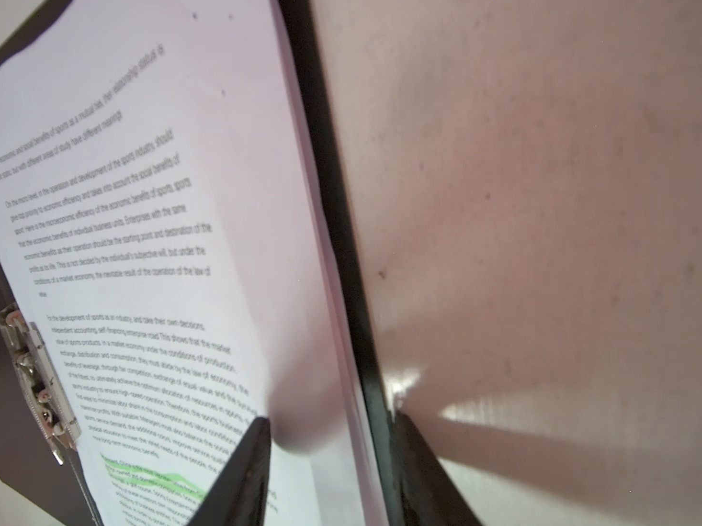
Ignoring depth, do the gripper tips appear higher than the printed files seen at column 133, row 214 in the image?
No.

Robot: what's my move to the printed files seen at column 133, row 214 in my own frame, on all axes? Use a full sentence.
Shift 6.4 cm to the left, 4.9 cm up and 4.2 cm forward.

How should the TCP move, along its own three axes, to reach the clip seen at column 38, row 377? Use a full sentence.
Shift 17.6 cm to the left, 6.8 cm down and 8.5 cm forward.

